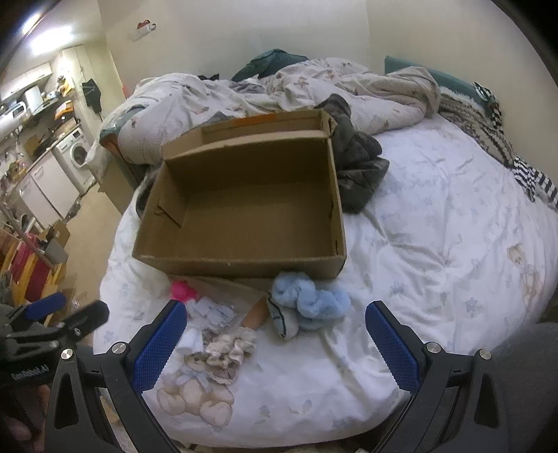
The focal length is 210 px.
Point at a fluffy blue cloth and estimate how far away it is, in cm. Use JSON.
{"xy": [318, 307], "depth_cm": 21.6}
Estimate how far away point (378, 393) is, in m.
0.183
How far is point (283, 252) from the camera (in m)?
0.329
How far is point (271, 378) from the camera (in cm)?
21.9
